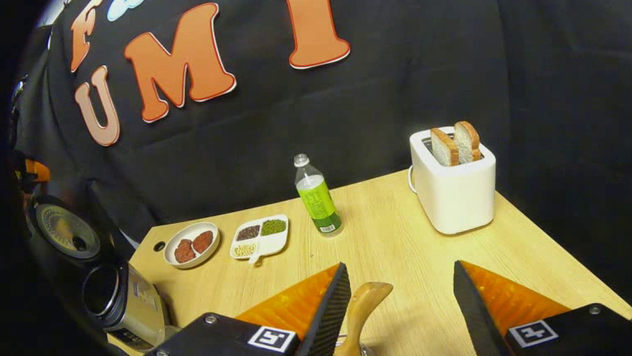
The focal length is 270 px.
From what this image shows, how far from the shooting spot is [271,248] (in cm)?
61.6

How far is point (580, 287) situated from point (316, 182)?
53.9 cm

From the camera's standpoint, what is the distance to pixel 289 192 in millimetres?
872

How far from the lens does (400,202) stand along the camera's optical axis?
0.627 metres

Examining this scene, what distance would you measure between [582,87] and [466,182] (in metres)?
0.487

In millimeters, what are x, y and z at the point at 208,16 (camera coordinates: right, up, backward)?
(-347, 475, -568)

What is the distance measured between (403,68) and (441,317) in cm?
69.0

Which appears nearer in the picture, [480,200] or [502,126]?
[480,200]

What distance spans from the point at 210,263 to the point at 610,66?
45.79 inches

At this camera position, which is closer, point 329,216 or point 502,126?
point 329,216

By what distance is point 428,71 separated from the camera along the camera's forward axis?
2.143 ft

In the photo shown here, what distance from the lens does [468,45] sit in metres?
0.599

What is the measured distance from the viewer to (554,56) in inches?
16.58

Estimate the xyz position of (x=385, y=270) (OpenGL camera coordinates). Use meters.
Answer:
(0.117, -0.197, -0.453)

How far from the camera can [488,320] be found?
0.073m

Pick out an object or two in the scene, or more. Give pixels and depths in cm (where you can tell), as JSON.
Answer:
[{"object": "wooden spoon", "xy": [356, 334]}, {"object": "desk", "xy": [393, 234], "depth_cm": 53.4}]

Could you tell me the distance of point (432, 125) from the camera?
735mm

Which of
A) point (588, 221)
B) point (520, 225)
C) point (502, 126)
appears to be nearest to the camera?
point (520, 225)
